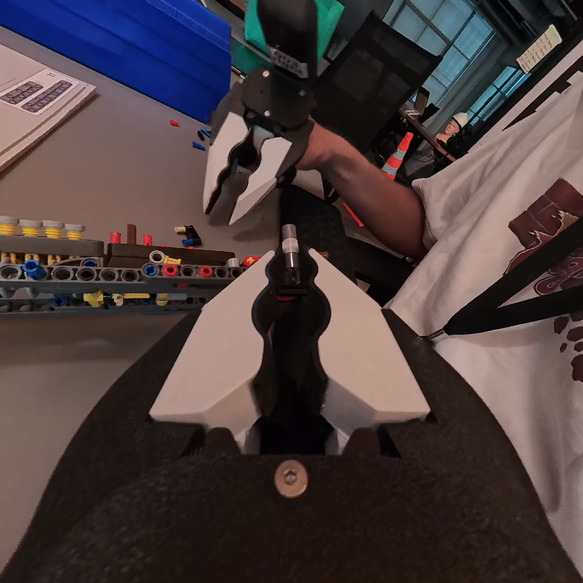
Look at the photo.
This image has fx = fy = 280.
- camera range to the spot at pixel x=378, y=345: 0.08 meters.
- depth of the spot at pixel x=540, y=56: 2.50 meters.
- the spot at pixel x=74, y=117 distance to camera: 0.29 meters.
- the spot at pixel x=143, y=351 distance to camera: 0.18 meters.
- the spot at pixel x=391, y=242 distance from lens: 0.45 meters.
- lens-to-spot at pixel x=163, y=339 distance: 0.09 meters.
